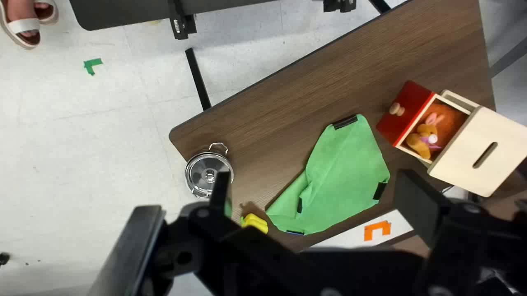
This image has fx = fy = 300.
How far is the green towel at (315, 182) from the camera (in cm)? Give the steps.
Real size ≈ 29.0 cm
Edges: (271, 204), (380, 151)
Size in pixels = √((380 - 271)² + (204 - 151)²) = 121 px
Depth = focal length × real size / size in pixels = 300 × 29.0 / 121 = 71.9 cm
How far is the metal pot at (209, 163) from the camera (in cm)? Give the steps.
Real size ≈ 10.5 cm
Edges: (187, 185), (228, 159)
Size in pixels = √((228 - 187)² + (185 - 159)²) = 49 px
Depth = focal length × real size / size in pixels = 300 × 10.5 / 49 = 64.3 cm
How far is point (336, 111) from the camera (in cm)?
64.1
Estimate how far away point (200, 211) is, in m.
0.115
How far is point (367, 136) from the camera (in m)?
0.685
